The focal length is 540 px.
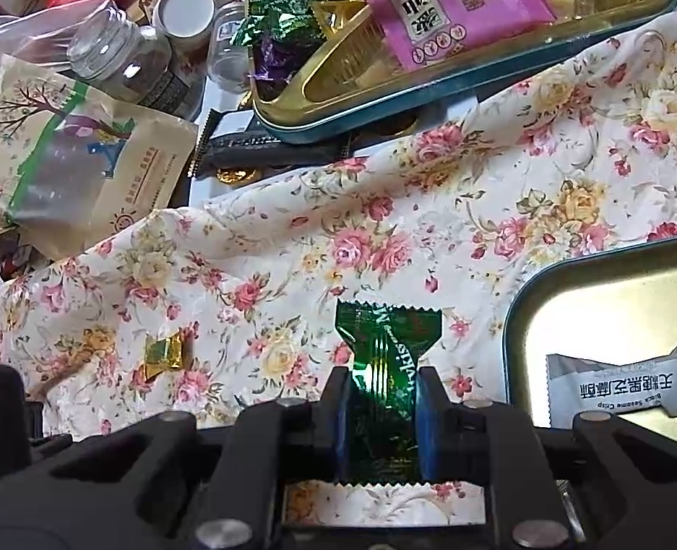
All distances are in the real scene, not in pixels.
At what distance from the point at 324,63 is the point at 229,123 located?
0.358 ft

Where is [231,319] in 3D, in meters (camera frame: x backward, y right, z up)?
(-0.371, -0.075, -0.031)

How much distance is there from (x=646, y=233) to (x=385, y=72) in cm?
19.0

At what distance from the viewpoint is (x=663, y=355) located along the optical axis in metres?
0.223

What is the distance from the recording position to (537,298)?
0.264 meters

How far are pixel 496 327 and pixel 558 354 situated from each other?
44 mm

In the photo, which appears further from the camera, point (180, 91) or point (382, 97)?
point (180, 91)

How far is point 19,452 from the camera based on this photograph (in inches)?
5.44

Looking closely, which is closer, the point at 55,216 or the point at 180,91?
the point at 55,216

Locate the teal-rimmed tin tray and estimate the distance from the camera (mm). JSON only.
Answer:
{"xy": [524, 323], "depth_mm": 268}

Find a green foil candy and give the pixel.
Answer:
[386, 345]

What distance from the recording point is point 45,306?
379 mm

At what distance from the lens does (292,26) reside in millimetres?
329

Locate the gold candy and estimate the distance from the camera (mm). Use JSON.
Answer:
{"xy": [166, 355], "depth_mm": 371}

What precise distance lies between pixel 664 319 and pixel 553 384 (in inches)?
2.69

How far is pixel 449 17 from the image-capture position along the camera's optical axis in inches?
11.77

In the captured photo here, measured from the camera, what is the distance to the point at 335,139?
345 millimetres

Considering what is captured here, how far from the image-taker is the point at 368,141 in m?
0.350

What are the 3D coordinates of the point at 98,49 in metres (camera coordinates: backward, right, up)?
(-0.389, -0.203, 0.183)

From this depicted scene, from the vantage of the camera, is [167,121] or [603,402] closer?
[603,402]
